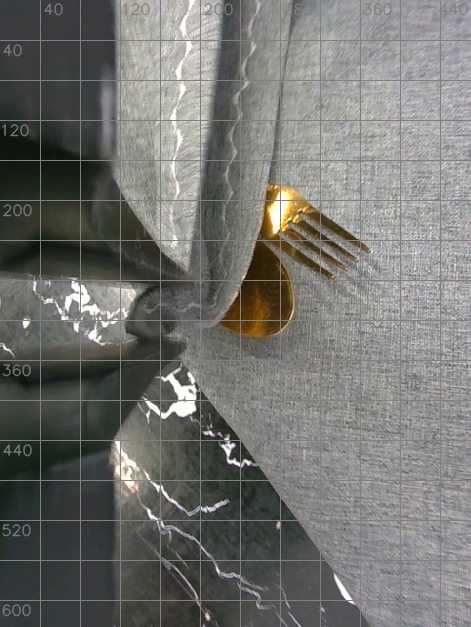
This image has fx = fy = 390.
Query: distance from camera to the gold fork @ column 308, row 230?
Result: approximately 18.9 cm
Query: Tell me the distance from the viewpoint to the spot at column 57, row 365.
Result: approximately 7.0 cm
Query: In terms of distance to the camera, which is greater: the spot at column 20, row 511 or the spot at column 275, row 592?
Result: the spot at column 275, row 592
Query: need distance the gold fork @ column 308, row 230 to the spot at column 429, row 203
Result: approximately 5.8 cm
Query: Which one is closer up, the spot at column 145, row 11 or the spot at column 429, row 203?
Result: the spot at column 429, row 203
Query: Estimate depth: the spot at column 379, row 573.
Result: approximately 16.4 cm
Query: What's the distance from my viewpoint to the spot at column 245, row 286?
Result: approximately 18.6 cm
